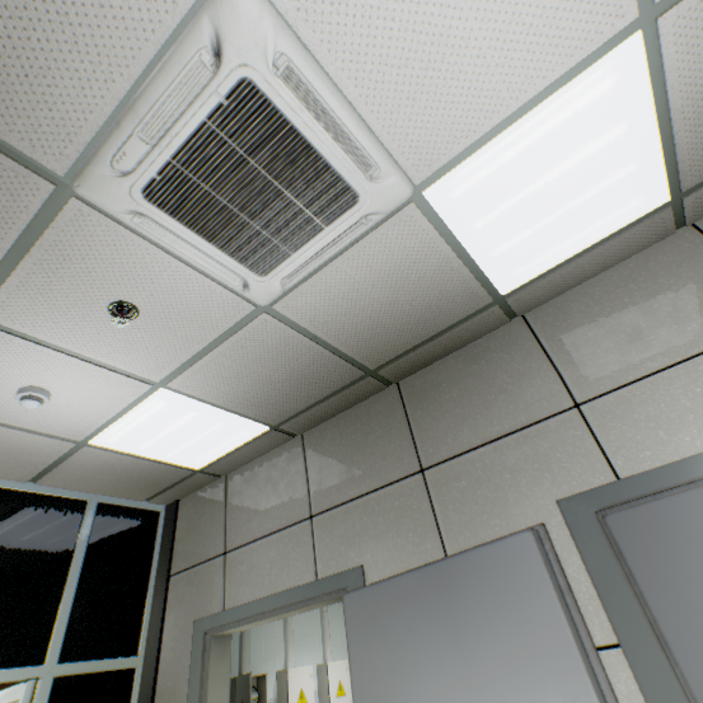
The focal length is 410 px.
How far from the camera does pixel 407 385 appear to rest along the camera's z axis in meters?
3.00

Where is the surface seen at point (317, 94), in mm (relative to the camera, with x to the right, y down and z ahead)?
(-121, -907, 1392)

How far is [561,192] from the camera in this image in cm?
191

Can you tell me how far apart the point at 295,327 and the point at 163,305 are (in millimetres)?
724

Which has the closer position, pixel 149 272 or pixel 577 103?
pixel 577 103

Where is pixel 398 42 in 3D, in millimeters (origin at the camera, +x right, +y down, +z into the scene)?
(161, -1056, 1335)

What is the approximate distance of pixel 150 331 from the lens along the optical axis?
7.47 ft

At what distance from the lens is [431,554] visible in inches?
94.8

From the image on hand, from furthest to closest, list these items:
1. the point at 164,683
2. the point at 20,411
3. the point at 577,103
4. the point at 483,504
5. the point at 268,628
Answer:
the point at 268,628
the point at 164,683
the point at 20,411
the point at 483,504
the point at 577,103

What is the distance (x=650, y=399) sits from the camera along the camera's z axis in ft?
6.60

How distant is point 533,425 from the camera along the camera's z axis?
7.62 ft

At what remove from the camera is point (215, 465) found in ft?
12.3

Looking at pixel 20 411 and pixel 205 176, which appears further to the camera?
pixel 20 411

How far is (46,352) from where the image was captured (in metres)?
2.30

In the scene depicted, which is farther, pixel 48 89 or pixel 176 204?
pixel 176 204

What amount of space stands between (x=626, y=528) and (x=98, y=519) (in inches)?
162

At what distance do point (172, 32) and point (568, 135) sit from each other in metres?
1.56

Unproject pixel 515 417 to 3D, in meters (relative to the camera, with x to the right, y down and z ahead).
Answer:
(0.97, 0.38, 2.41)

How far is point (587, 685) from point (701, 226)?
2.25m

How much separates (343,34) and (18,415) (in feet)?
9.75

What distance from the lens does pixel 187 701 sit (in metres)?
3.10

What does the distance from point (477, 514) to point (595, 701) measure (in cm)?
91

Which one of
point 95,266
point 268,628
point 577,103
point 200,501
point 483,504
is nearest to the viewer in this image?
point 577,103
